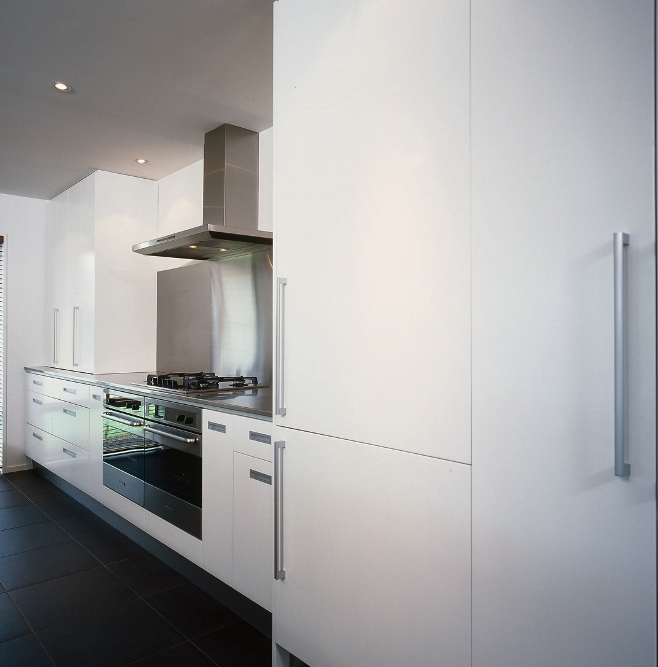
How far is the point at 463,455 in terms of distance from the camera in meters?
1.42

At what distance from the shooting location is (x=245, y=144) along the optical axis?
3.40m

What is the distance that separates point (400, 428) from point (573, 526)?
51 centimetres

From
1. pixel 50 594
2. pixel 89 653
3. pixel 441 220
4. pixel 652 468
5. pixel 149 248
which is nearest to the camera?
pixel 652 468

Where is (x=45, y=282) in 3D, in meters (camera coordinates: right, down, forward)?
(-2.74, -0.50, 5.08)

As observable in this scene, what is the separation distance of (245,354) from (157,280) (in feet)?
4.74

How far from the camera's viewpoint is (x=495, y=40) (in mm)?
1345

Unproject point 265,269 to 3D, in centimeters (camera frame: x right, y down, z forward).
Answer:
(-41, -41, 346)

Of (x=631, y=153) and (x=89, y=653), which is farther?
(x=89, y=653)

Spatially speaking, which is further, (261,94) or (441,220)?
(261,94)

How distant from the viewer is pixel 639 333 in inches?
43.7

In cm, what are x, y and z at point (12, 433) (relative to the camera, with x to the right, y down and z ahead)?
(-298, 94, 494)

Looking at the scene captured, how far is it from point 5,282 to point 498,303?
493 cm

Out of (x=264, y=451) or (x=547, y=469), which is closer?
(x=547, y=469)

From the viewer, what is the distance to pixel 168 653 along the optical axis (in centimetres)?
213

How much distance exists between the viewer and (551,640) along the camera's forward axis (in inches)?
49.2

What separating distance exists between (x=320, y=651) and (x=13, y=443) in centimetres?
429

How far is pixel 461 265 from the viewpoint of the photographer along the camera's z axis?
1423 millimetres

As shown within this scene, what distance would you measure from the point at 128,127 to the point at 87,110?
28 centimetres

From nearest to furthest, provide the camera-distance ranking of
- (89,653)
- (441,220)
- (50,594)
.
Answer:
1. (441,220)
2. (89,653)
3. (50,594)

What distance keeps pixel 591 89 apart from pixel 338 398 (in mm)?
1079

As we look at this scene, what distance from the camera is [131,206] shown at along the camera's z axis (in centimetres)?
433

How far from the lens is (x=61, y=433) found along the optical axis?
4.19 m
